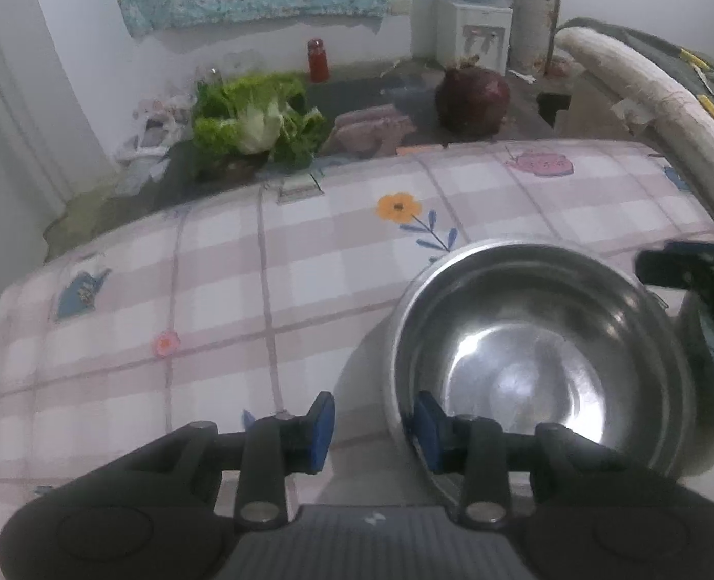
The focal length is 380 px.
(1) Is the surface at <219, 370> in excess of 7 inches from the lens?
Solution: Yep.
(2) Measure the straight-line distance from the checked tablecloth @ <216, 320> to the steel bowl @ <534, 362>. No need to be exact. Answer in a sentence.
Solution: The checked tablecloth @ <216, 320> and the steel bowl @ <534, 362> are 8 inches apart.
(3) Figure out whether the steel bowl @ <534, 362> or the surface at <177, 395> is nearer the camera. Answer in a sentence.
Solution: For the surface at <177, 395> versus the steel bowl @ <534, 362>, closer to the camera is the steel bowl @ <534, 362>.
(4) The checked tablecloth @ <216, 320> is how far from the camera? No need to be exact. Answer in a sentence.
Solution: Relative to the camera, the checked tablecloth @ <216, 320> sits at a depth of 10 inches.
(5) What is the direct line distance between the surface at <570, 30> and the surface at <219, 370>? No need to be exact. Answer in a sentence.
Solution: The vector from the surface at <570, 30> to the surface at <219, 370> has a length of 29 inches.
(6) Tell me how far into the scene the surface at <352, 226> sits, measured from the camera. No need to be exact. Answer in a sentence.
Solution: The surface at <352, 226> is at a depth of 11 inches.
